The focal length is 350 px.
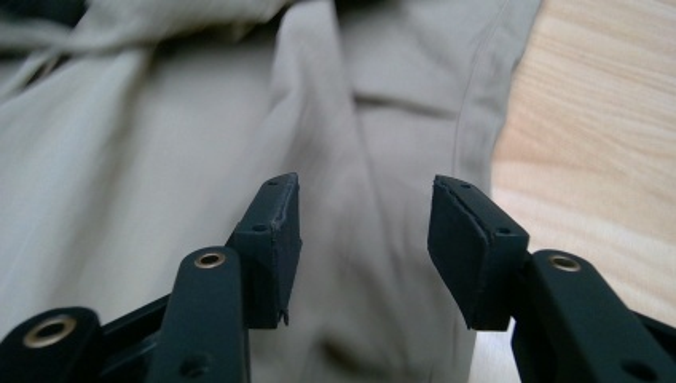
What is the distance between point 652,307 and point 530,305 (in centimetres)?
8.8

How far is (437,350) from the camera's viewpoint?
92mm

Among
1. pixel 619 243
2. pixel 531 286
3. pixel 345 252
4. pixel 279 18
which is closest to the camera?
pixel 531 286

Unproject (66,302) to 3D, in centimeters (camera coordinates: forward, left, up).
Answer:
(9.8, 7.7, -3.2)

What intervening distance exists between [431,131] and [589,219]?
0.228 ft

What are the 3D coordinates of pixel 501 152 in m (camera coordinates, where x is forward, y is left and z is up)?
(0.148, -0.070, 0.017)

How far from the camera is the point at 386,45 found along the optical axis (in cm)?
17.9

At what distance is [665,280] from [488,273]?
3.88 inches

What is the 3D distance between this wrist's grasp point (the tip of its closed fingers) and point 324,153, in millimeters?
36

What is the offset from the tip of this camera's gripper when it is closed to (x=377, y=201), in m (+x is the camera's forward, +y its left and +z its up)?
(0.009, -0.005, 0.003)

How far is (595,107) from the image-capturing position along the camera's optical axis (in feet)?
0.534

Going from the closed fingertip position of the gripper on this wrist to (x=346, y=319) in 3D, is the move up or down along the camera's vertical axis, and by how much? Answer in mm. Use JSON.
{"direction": "down", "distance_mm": 29}

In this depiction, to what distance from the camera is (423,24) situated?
18.3cm

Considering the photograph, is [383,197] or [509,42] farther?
[509,42]

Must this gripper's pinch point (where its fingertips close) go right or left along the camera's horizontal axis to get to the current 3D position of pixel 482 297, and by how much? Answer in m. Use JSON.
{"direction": "right", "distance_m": 0.022}

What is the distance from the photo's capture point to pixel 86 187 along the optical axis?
0.395 ft

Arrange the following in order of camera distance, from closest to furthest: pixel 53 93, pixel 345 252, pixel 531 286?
pixel 531 286, pixel 345 252, pixel 53 93

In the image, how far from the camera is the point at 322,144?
0.141m

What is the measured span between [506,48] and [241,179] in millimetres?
151

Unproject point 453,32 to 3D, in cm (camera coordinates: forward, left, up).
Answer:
(18.2, -6.1, 8.4)

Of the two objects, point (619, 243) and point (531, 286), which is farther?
point (619, 243)

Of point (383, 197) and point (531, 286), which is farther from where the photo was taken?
point (383, 197)

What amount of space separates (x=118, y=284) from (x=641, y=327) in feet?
0.398

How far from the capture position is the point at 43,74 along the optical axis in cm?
16.3

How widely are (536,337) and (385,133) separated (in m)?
0.101

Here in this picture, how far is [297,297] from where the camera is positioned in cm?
9.9

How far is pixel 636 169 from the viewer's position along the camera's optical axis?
145 mm
